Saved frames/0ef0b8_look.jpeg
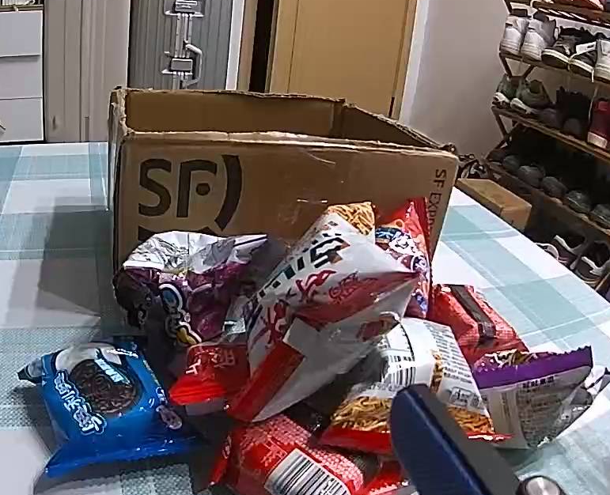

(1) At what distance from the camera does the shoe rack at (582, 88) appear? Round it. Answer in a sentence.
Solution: The shoe rack at (582, 88) sits about 60 inches away.
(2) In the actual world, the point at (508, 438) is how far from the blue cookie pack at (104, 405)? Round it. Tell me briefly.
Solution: Around 7 inches.
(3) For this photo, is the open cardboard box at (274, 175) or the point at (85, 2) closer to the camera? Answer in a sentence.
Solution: The open cardboard box at (274, 175) is nearer.
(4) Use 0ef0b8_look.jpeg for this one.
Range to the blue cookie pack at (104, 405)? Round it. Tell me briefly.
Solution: Depth: 7 inches.
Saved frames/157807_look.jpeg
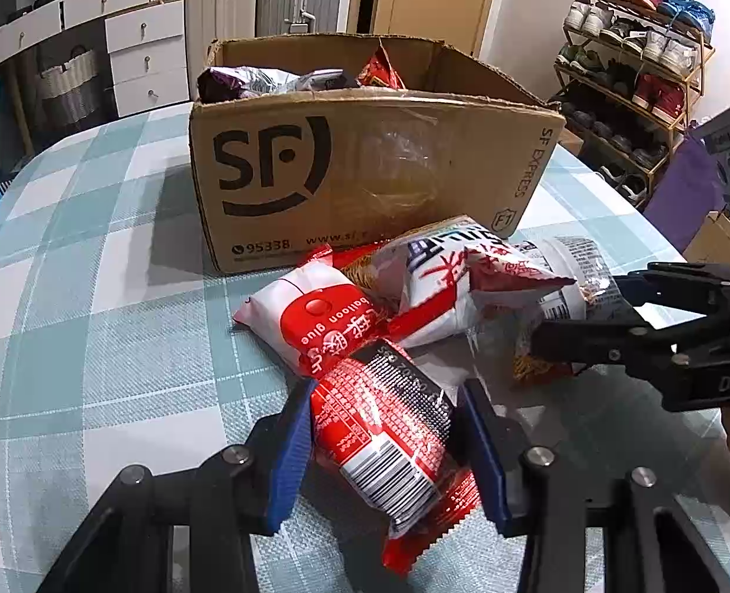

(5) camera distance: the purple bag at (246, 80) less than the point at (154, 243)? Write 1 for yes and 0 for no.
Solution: 1
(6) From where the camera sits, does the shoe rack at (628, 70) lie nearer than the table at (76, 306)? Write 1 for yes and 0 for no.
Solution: 0
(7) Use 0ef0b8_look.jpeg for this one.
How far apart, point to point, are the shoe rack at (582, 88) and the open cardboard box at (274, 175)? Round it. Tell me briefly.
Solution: Somewhere around 68 inches.
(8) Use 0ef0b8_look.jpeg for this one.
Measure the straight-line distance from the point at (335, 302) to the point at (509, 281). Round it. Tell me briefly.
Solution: Roughly 11 inches.
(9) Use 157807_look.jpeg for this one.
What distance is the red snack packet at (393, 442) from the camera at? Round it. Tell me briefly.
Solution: Approximately 4 inches.
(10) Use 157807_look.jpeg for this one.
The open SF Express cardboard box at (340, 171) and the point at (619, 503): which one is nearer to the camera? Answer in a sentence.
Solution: I'd say the point at (619, 503).
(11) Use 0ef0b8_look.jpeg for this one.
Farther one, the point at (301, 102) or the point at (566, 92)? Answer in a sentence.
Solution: The point at (566, 92) is further away.
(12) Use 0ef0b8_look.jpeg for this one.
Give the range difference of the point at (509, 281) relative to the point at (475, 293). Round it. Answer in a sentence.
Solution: I'd say 4 inches.
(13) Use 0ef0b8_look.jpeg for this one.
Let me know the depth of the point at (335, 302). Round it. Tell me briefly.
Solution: 7 inches or so.
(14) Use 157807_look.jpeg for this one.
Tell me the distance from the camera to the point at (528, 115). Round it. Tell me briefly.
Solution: 6 inches from the camera.
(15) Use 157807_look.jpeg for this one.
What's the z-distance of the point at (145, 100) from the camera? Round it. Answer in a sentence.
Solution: I'd say 48 inches.
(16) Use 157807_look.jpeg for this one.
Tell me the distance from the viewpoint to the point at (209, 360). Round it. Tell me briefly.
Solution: Depth: 7 inches.
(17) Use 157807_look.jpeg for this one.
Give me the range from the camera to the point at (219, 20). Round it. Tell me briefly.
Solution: Roughly 42 inches.
